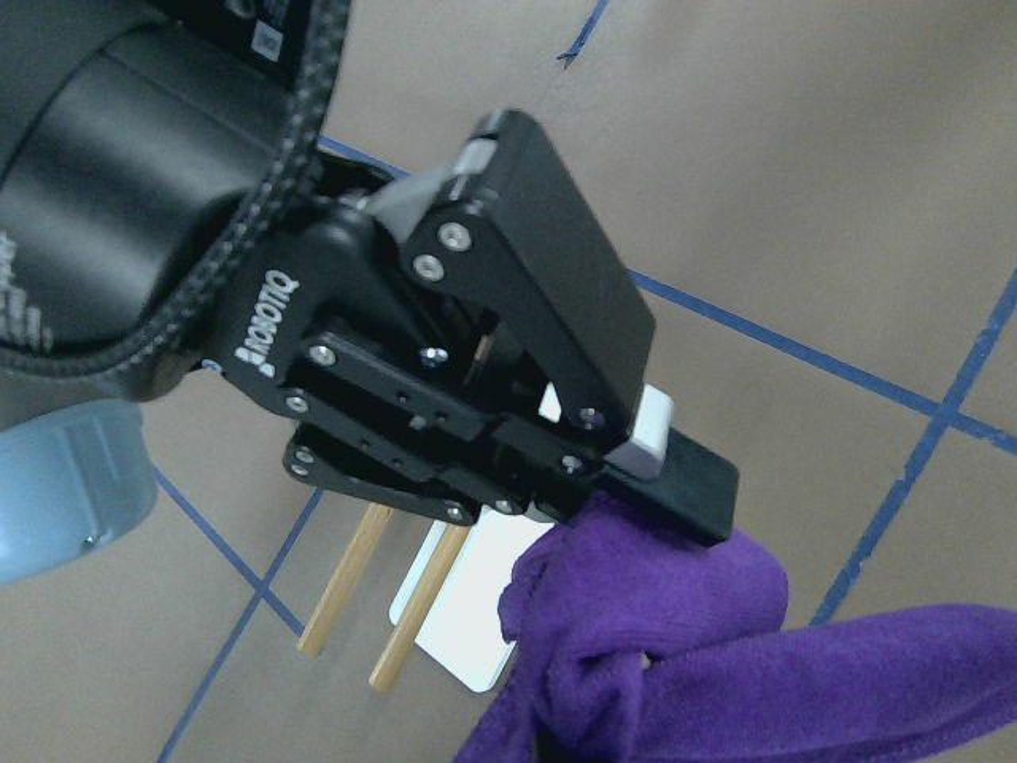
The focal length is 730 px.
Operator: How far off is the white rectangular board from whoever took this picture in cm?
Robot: 57 centimetres
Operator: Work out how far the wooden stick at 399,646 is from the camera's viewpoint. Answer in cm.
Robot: 47 centimetres
